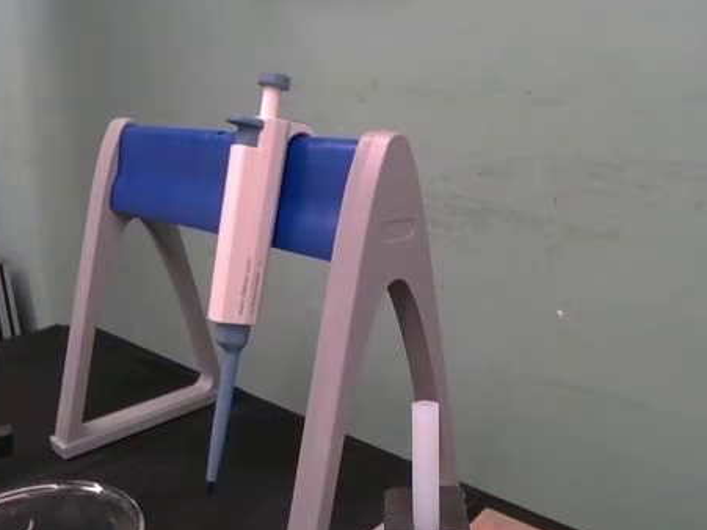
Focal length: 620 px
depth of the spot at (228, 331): 36.2 cm
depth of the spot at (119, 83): 115.0 cm
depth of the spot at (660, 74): 57.6 cm
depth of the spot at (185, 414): 59.4 cm
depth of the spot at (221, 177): 41.9 cm
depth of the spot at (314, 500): 33.0 cm
